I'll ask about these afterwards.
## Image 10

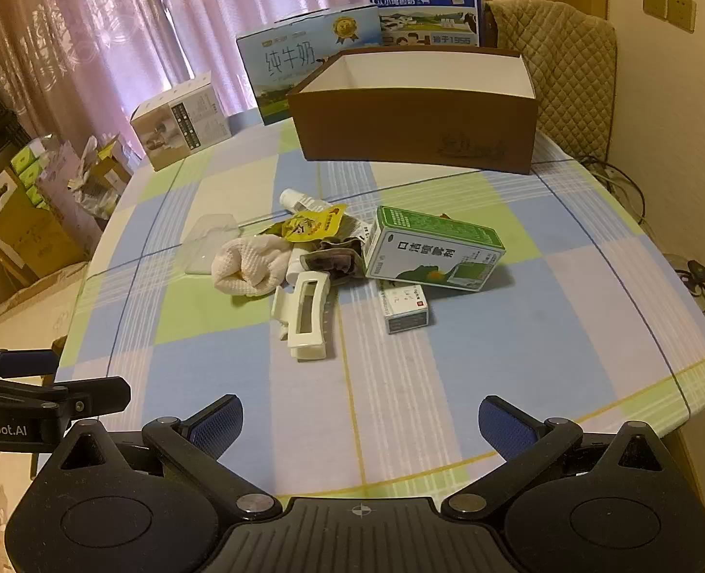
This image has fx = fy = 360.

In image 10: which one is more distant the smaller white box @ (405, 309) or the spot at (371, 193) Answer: The spot at (371, 193).
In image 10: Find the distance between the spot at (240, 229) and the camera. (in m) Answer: About 0.471 meters.
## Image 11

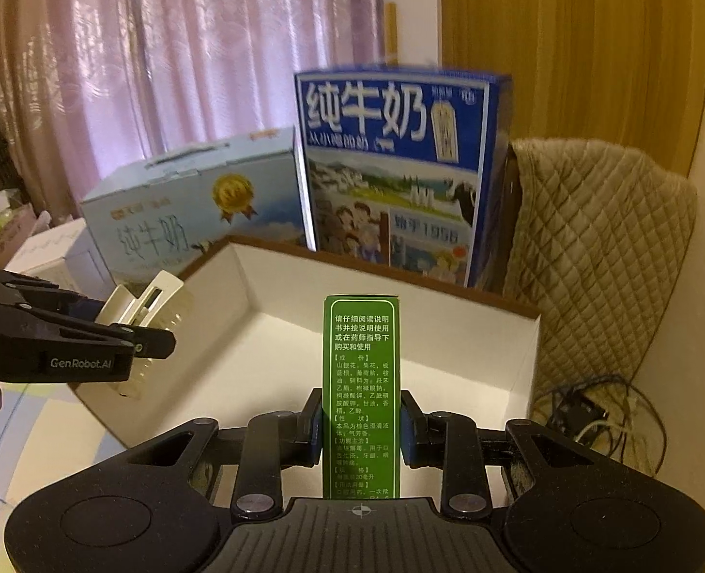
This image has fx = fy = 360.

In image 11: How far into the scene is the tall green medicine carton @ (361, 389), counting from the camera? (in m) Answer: About 0.122 meters.
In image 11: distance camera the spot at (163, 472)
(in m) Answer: About 0.059 meters.
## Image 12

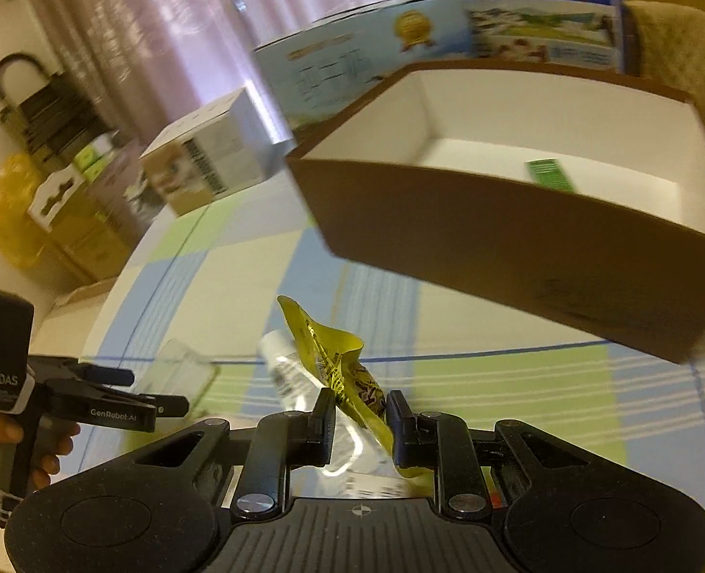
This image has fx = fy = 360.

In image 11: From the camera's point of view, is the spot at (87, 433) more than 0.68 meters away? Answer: No.
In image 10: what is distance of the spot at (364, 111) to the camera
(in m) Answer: About 0.451 meters.
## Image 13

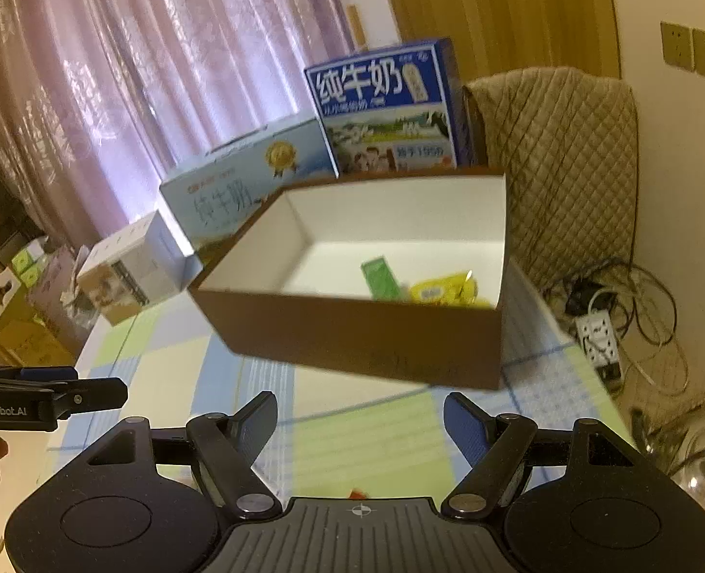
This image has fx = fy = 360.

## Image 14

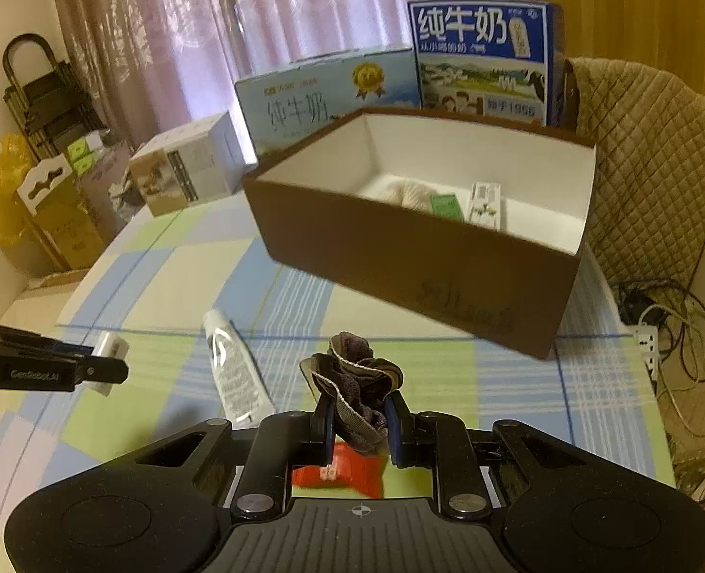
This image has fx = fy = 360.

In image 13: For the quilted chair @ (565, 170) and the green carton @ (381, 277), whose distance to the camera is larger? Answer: The quilted chair.
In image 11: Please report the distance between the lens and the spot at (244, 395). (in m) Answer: About 0.364 meters.
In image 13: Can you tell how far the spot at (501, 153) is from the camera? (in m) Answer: About 0.599 meters.
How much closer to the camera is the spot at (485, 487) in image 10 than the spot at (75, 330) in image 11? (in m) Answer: 0.070 meters.
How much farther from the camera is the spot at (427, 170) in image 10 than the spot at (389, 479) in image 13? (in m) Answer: 0.198 meters.
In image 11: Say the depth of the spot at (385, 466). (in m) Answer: About 0.114 meters.
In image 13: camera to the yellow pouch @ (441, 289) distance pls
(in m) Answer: About 0.429 meters.
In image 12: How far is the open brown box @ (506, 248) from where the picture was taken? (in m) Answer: About 0.220 meters.
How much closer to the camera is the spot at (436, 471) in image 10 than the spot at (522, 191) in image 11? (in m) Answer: 0.176 meters.
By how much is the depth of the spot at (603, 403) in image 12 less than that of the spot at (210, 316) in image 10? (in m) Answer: 0.192 meters.
